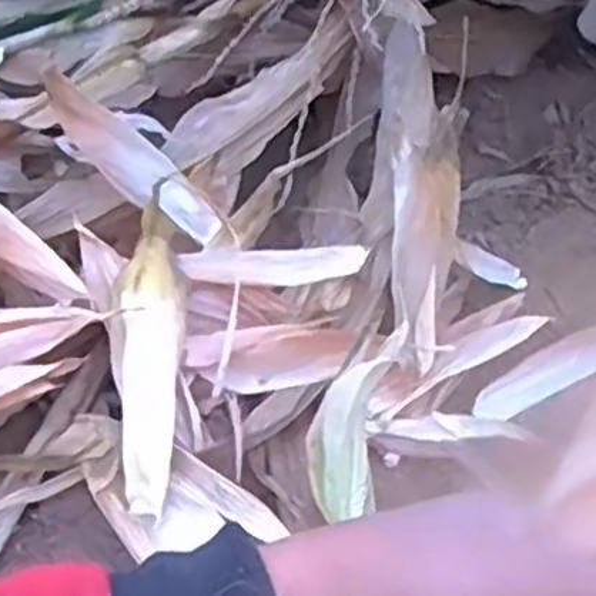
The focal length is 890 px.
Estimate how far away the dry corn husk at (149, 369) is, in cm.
70.2
